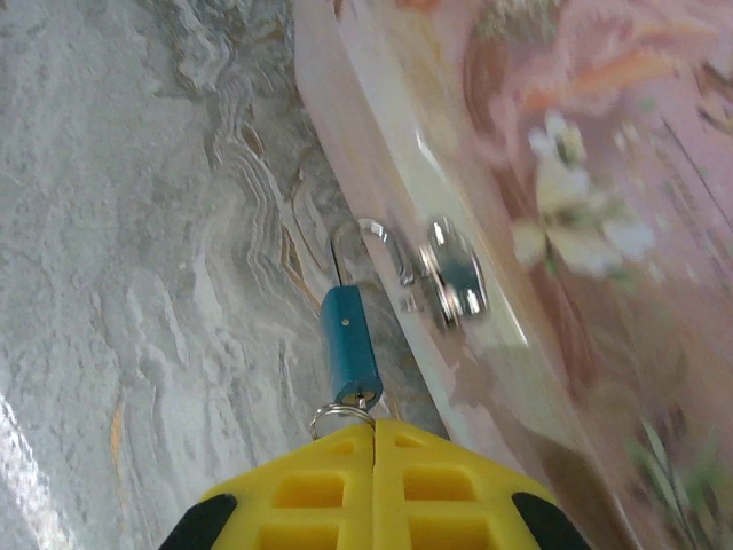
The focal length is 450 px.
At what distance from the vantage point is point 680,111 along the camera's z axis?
10.2 cm

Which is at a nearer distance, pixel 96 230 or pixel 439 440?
pixel 439 440

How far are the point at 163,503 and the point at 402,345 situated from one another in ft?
0.31

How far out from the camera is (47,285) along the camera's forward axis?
0.499 feet

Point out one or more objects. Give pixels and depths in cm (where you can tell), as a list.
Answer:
- silver shackle (376, 229)
- key (363, 400)
- pink picture box (573, 172): 9.3 cm
- padlock (349, 344)
- shiny clasp (454, 279)

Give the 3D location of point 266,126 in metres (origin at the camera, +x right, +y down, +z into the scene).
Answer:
(-0.041, -0.061, 0.182)

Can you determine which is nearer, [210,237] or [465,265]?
[465,265]

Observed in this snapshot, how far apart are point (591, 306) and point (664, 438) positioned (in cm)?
2.7

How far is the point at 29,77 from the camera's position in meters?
0.17

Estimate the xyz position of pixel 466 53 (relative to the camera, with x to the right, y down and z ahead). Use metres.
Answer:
(0.021, -0.048, 0.096)

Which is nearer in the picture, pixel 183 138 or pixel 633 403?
pixel 633 403

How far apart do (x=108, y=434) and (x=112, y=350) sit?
0.03m

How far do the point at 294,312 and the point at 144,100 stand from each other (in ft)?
0.34

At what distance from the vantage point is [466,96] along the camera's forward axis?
9.3 cm

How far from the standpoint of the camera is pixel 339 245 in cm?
17.2

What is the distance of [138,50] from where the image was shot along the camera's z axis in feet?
0.60

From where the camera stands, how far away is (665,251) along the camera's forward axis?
91 mm

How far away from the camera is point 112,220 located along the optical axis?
162 millimetres
